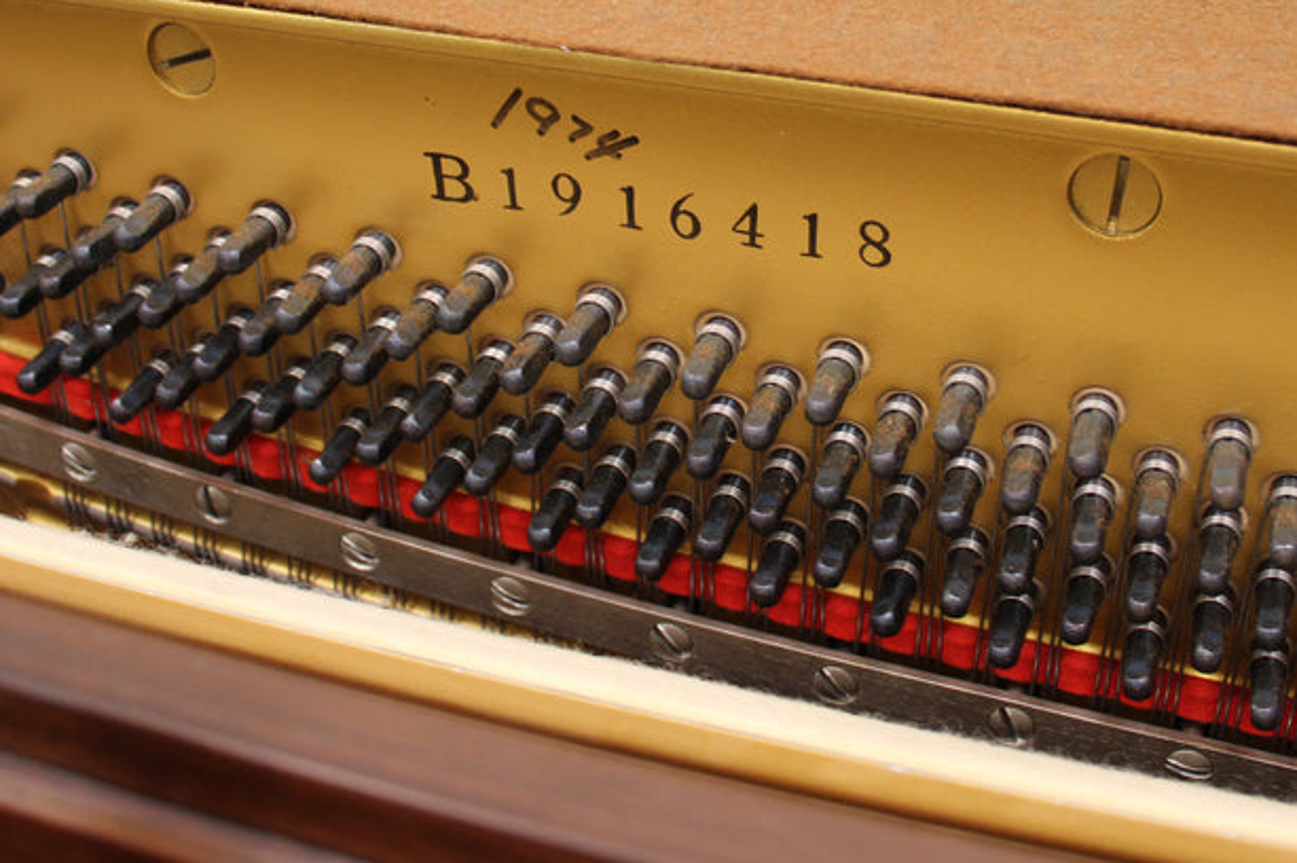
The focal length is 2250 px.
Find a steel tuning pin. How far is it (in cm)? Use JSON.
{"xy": [961, 489], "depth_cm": 53.9}
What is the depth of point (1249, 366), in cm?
52.4
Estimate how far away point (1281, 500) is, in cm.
53.4
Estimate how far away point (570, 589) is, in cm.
60.5
